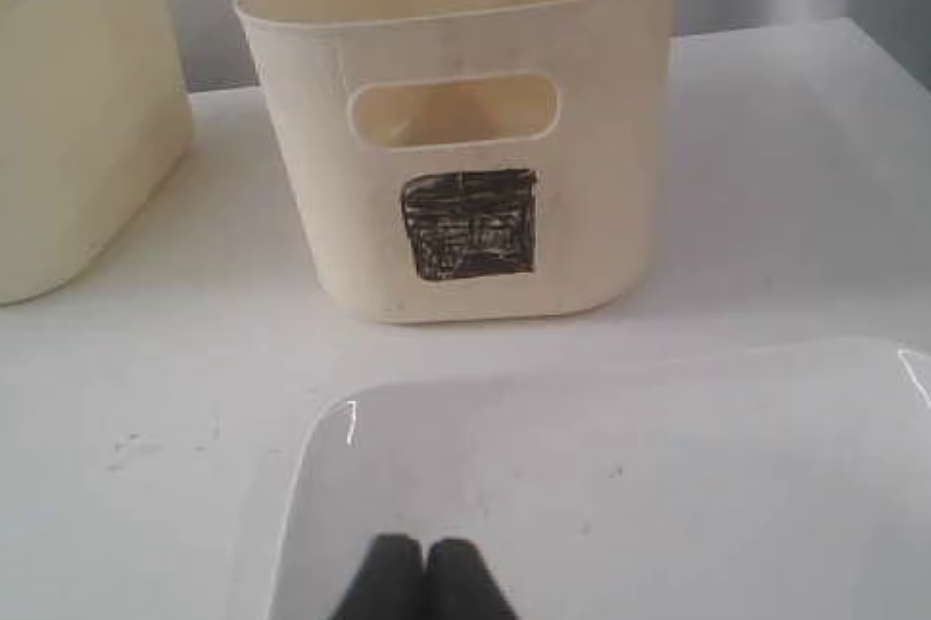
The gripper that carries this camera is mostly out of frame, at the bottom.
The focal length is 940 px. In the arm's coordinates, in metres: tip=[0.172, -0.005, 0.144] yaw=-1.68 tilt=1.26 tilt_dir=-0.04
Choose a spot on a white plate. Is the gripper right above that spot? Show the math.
White plate: at (770, 549)
Where the gripper would land: below the image
Gap right in the image ≈ 0.092 m
Gap up in the image ≈ 0.133 m
Image right, in the arm's axes = (cos(yaw), sin(yaw)) = (cos(-1.68), sin(-1.68)) = (-0.109, -0.994)
Image up, in the arm's axes = (-sin(yaw), cos(yaw)) = (0.994, -0.109)
Move = gap right × image right + gap up × image up = 0.092 × (-0.109, -0.994) + 0.133 × (0.994, -0.109) = (0.122, -0.106) m
Goal = tip + move = (0.172, -0.005) + (0.122, -0.106) = (0.294, -0.111) m
Length of the move = √(0.122² + (-0.106)²) = 0.162 m
Lined up (within 0.02 m)? 0.162 ≥ 0.02, so no
